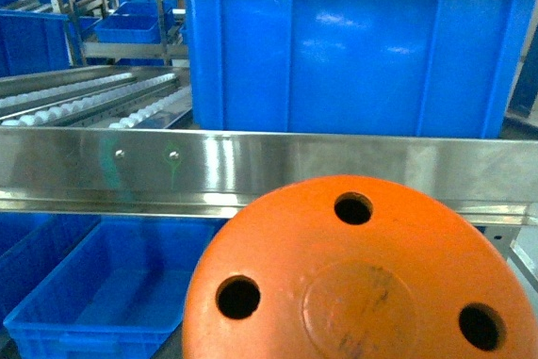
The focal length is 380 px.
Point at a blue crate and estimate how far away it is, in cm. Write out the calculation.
Pixel: (401, 48)
Edge pixels: (189, 49), (520, 49)
Span in the image = 520 − 189 = 331 px
True span ≈ 31.3 cm
Distance = focal length × true span / span in the image = 380 × 31.3 / 331 = 35.9 cm
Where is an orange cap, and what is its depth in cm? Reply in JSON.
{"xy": [347, 296], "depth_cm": 7.0}
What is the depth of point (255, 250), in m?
0.077
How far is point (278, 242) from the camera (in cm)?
7.7
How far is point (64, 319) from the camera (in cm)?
83.5
